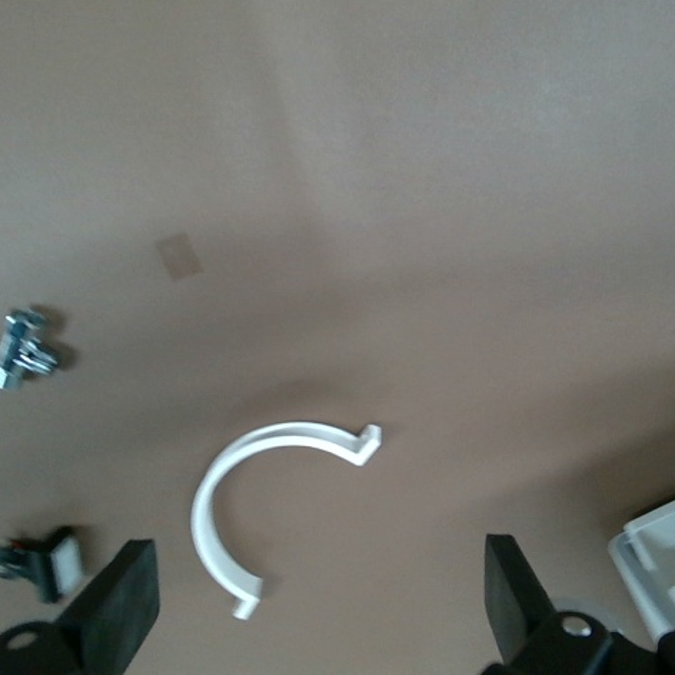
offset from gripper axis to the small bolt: 227 millimetres to the left, 34 millimetres up
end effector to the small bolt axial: 227 millimetres
